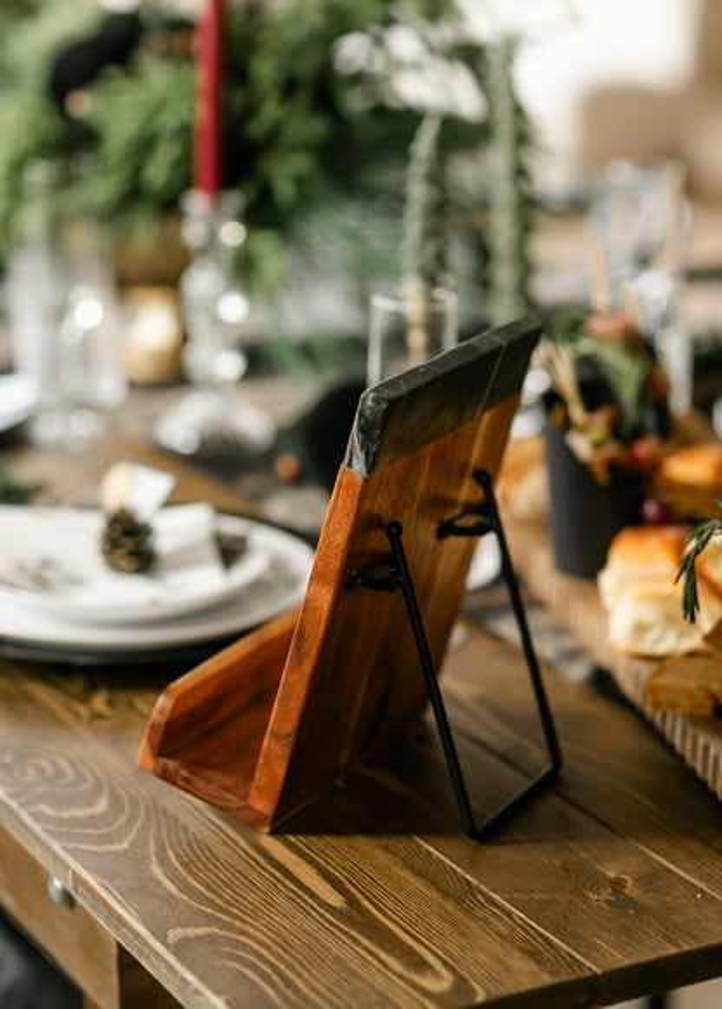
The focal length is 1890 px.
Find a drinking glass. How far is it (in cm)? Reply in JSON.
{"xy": [63, 307], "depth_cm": 161.1}
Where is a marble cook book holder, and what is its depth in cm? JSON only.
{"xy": [344, 628], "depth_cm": 92.6}
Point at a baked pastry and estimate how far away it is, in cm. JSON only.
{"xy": [641, 559], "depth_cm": 108.1}
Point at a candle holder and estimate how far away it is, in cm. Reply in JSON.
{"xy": [214, 338], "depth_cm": 161.7}
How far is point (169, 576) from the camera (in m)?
1.125
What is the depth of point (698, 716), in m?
1.020
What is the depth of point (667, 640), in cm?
104.6
